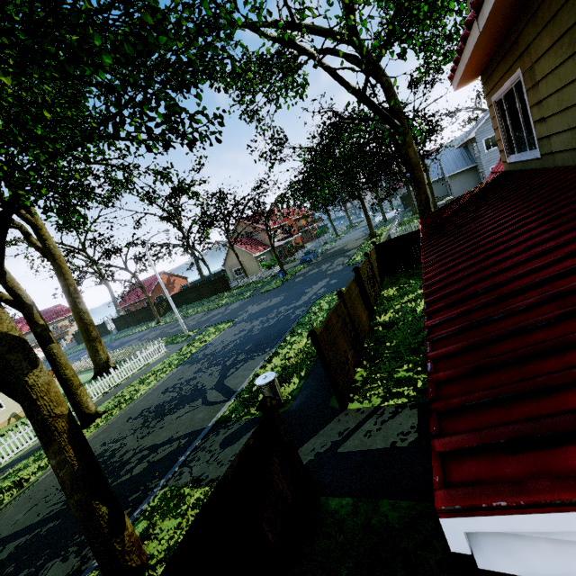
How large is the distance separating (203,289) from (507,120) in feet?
138

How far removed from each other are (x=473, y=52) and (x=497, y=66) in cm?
96

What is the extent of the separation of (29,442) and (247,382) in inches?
474

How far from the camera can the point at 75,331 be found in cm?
6675

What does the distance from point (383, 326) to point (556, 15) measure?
29.2ft

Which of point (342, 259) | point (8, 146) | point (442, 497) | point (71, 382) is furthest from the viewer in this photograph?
point (342, 259)

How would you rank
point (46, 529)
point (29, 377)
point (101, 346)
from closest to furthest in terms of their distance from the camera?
point (29, 377), point (46, 529), point (101, 346)

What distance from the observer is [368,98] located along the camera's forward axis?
38.9 ft

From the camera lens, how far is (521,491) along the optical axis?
35.1 inches

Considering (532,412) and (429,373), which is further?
(429,373)

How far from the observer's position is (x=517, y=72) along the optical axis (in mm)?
4559

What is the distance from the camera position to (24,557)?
705cm

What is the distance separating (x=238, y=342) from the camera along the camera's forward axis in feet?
55.4

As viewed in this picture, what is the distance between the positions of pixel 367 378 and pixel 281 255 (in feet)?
142

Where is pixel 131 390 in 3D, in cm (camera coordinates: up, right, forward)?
(-570, -872, 1608)

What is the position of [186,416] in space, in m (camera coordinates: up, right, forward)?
(-4.76, -3.76, 10.69)

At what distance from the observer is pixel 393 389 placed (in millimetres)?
7191

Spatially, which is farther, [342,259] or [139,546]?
[342,259]

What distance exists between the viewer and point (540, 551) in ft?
3.07

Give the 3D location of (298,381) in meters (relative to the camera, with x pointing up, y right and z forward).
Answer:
(-3.09, 0.34, 9.55)

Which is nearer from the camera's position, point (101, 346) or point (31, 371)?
point (31, 371)

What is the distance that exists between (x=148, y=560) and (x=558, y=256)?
313 inches

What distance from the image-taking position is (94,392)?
55.7 ft
